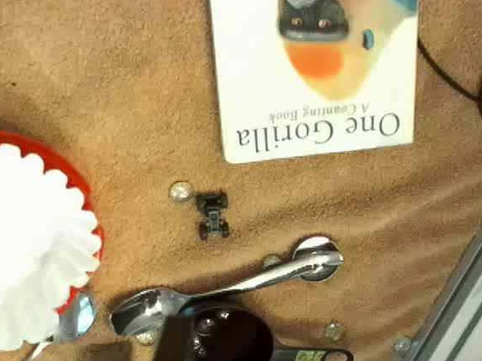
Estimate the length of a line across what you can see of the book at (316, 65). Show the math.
True size ~ 16.0 cm
Edge pixels: (215, 65), (415, 65)
Apparent size = 415 - 215 = 200 px
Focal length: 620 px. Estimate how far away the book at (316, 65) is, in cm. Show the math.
Distance = focal length * true size / apparent size = 620 * 16.0 / 200 = 49.6 cm
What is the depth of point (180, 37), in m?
0.46
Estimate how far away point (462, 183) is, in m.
0.55
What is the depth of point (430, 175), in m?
0.54
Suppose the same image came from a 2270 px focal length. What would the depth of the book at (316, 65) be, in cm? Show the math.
Distance = focal length * true size / apparent size = 2270 * 16.0 / 200 = 181.6 cm
